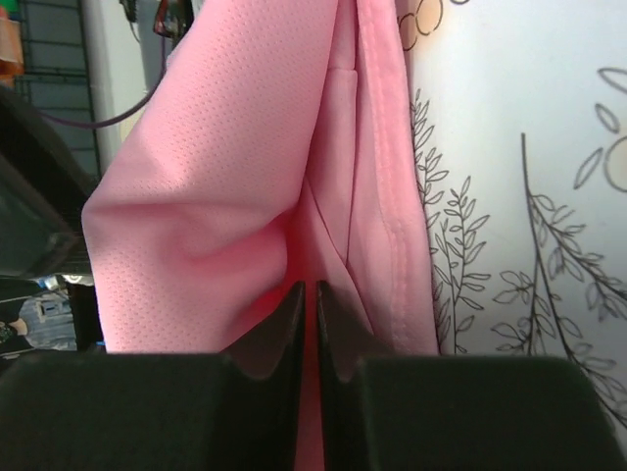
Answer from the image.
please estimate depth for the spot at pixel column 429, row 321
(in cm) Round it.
10 cm, roughly.
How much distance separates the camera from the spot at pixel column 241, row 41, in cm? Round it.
9 cm or so.
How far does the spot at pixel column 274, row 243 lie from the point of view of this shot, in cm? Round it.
The depth is 13 cm.
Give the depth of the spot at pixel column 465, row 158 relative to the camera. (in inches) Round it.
It's about 3 in away.
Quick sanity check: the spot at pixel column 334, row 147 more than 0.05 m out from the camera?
yep
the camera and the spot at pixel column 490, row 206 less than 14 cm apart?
yep
